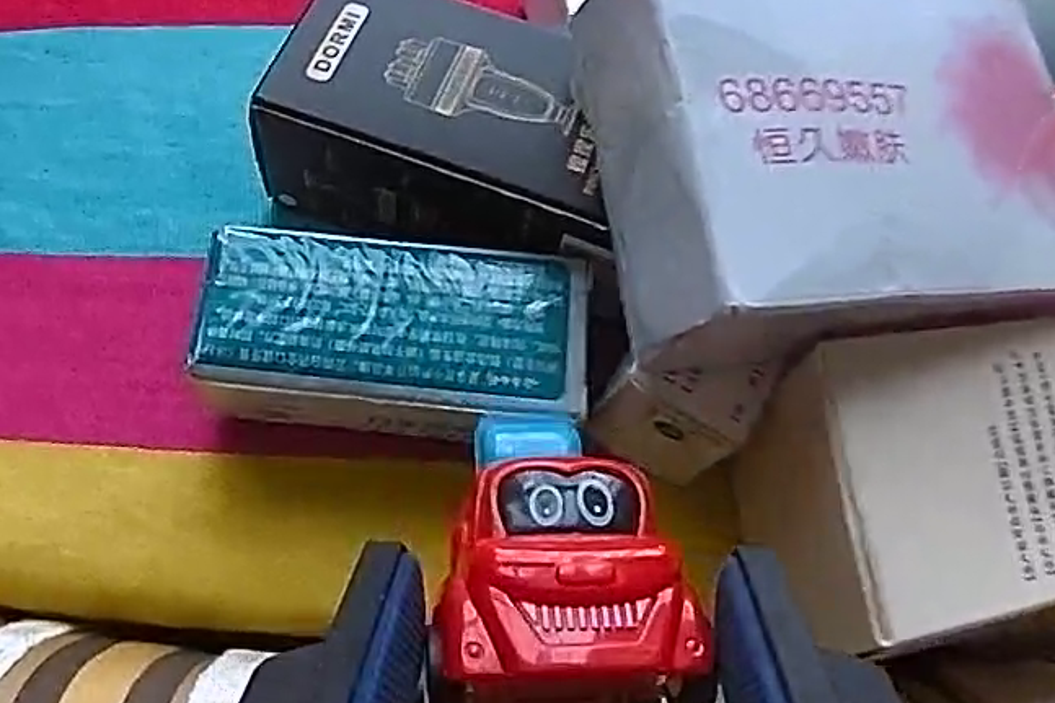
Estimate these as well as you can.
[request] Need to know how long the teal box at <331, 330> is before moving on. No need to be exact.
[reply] From one end to the other, the teal box at <331, 330> is roughly 0.07 meters.
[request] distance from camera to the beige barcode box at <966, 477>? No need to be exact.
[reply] From the lens, the beige barcode box at <966, 477> is about 0.15 meters away.
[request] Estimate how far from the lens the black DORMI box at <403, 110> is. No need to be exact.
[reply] The distance from the camera to the black DORMI box at <403, 110> is 0.18 meters.
